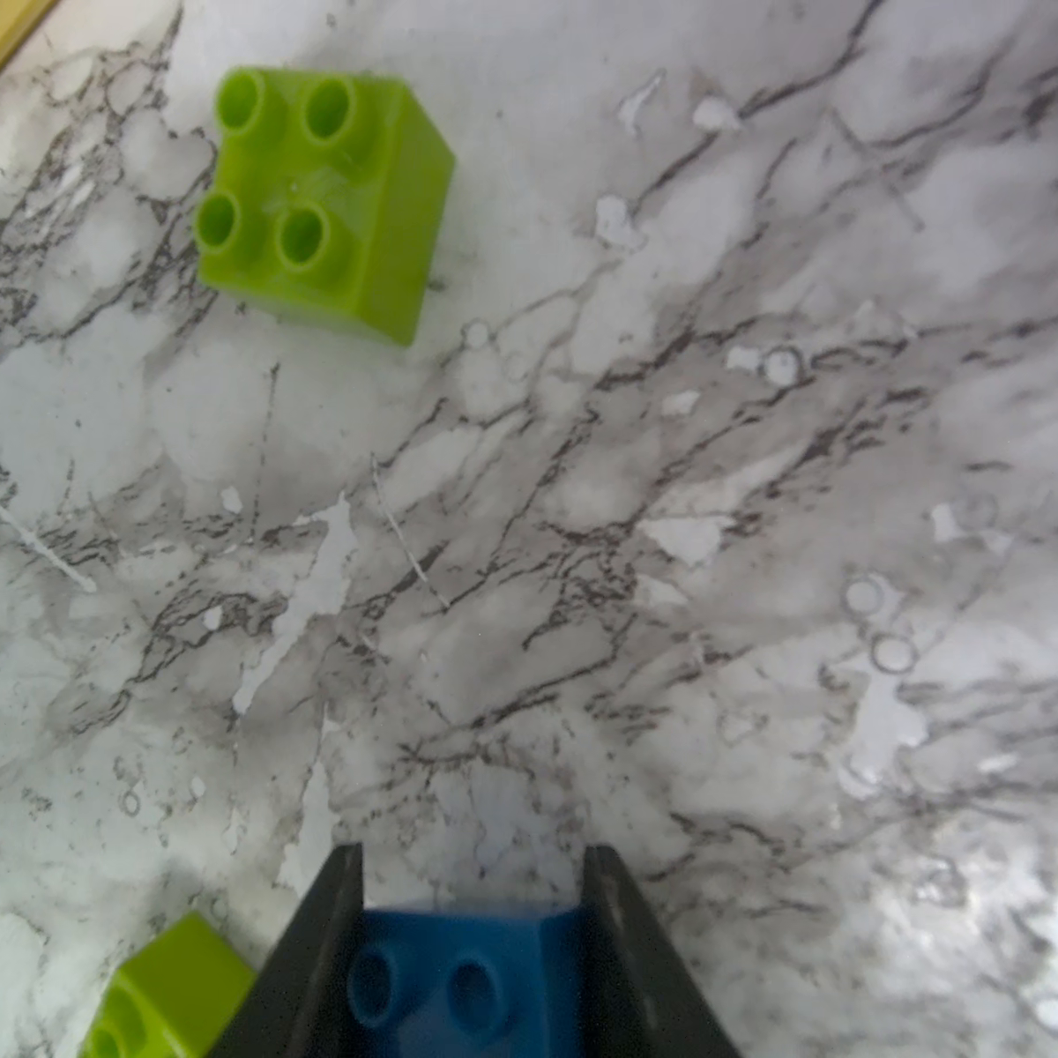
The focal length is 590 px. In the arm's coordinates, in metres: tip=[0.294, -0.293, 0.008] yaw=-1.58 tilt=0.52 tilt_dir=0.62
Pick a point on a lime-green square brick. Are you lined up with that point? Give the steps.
Lime-green square brick: pixel (324, 204)
Going straight down, the gripper lands at: (465, 875)
Gap right in the picture ≈ -0.018 m
Gap up in the picture ≈ 0.097 m
Picture right, in the arm's axes = (cos(yaw), sin(yaw)) = (cos(-1.58), sin(-1.58)) = (-0.009, -1.000)
Picture up, in the arm's axes = (-sin(yaw), cos(yaw)) = (1.000, -0.009)
Move = gap right × picture right + gap up × picture up = -0.018 × (-0.009, -1.000) + 0.097 × (1.000, -0.009) = (0.097, 0.017) m
New position = tip + move = (0.294, -0.293) + (0.097, 0.017) = (0.391, -0.276) m
Distance to move = √(0.097² + 0.017²) = 0.098 m
Lined up (within 0.02 m)? 0.098 ≥ 0.02, so no
